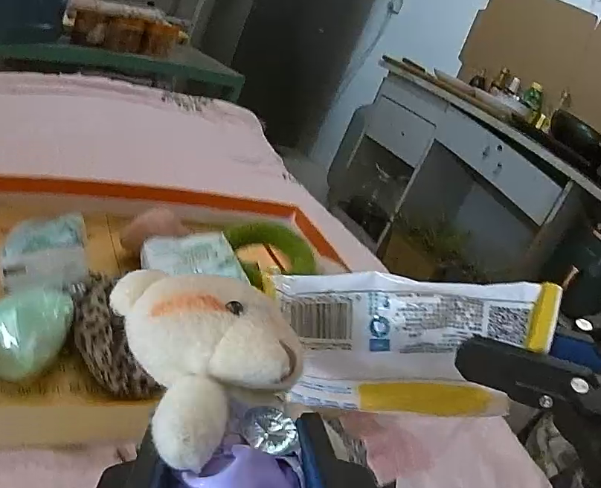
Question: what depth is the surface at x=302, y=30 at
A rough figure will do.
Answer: 2313 millimetres

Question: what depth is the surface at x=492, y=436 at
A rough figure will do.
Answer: 333 millimetres

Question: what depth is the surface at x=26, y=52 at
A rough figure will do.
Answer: 938 millimetres

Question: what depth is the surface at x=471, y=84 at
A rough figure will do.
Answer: 1911 millimetres

